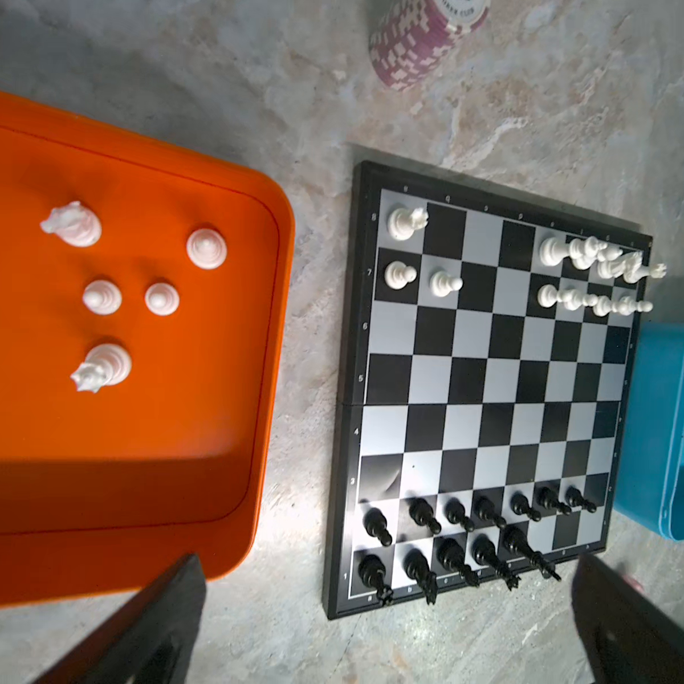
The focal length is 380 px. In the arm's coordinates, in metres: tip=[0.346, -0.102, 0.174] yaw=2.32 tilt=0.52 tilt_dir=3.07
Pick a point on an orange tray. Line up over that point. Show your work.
Orange tray: pixel (24, 490)
Spot straight below the gripper: (281, 407)
Gap right in the image ≈ -0.129 m
Gap up in the image ≈ -0.026 m
Image right, in the arm's axes = (cos(yaw), sin(yaw)) = (cos(2.32), sin(2.32)) = (-0.681, 0.732)
Image up, in the arm's axes = (-sin(yaw), cos(yaw)) = (-0.732, -0.681)
Move = gap right × image right + gap up × image up = -0.129 × (-0.681, 0.732) + (-0.026) × (-0.732, -0.681) = (0.107, -0.077) m
Goal = tip + move = (0.346, -0.102) + (0.107, -0.077) = (0.453, -0.179) m
Distance to move = √(0.107² + (-0.077)²) = 0.132 m
Lined up before the move (within 0.02 m)? 0.132 ≥ 0.02, so no
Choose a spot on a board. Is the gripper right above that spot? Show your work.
Board: pixel (484, 386)
Spot straight below the gripper: (281, 407)
Gap right in the image ≈ 0.146 m
Gap up in the image ≈ 0.004 m
Image right, in the arm's axes = (cos(yaw), sin(yaw)) = (cos(2.32), sin(2.32)) = (-0.681, 0.732)
Image up, in the arm's axes = (-sin(yaw), cos(yaw)) = (-0.732, -0.681)
Move = gap right × image right + gap up × image up = 0.146 × (-0.681, 0.732) + 0.004 × (-0.732, -0.681) = (-0.102, 0.104) m
Goal = tip + move = (0.346, -0.102) + (-0.102, 0.104) = (0.244, 0.002) m
Distance to move = √((-0.102)² + 0.104²) = 0.146 m
Lined up (within 0.02 m)? 0.146 ≥ 0.02, so no
